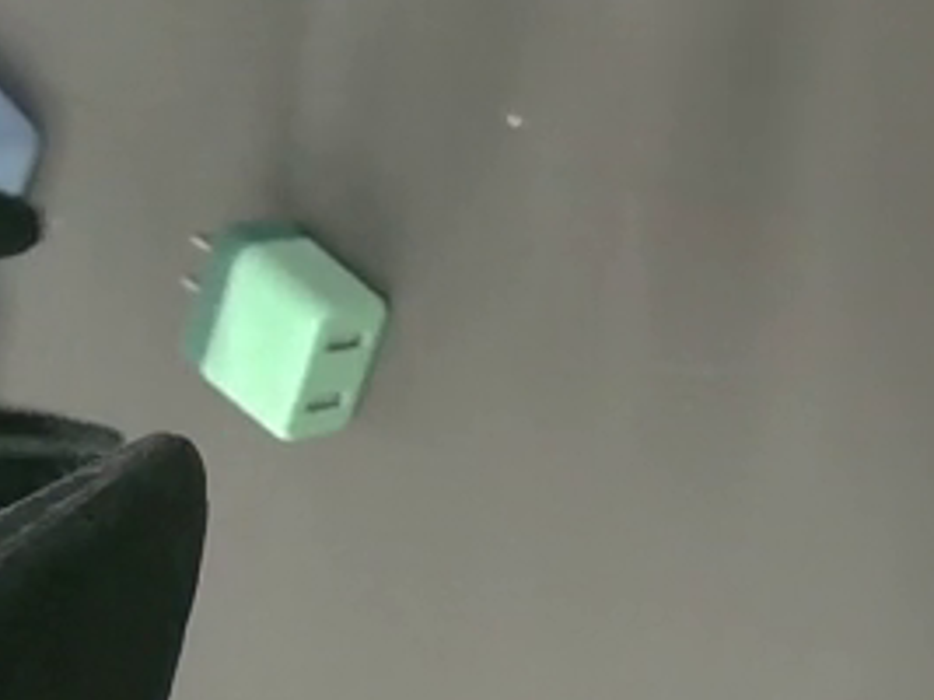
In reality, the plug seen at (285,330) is 5 cm wide.
